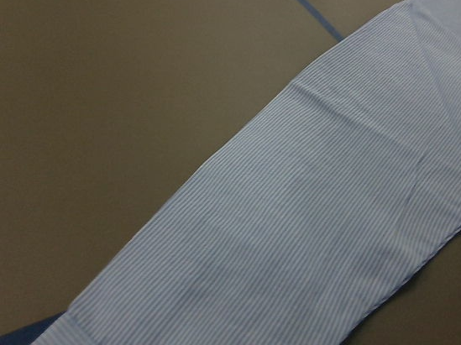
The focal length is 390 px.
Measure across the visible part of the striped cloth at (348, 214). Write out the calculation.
Real size ≈ 16.2 cm
Edges: (257, 115), (407, 278)
Size in pixels = √((407 - 257)² + (278 - 115)²) = 222 px
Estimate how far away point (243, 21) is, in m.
0.408
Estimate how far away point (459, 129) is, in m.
0.343
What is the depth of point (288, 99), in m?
0.335
